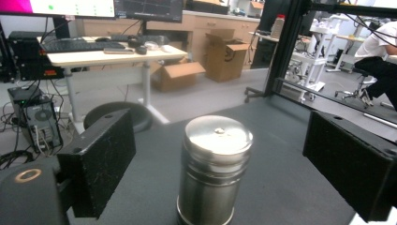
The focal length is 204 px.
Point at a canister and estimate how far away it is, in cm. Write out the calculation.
Pixel: (213, 171)
Edges: (181, 166), (241, 175)
Apparent span = sqrt((241 - 181)**2 + (175 - 166)**2) = 61 px
True span ~ 3.5 cm
Distance = focal length * true span / apparent span = 204 * 3.5 / 61 = 11.7 cm
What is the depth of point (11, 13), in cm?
105.3
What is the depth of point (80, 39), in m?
1.298
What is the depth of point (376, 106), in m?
2.691
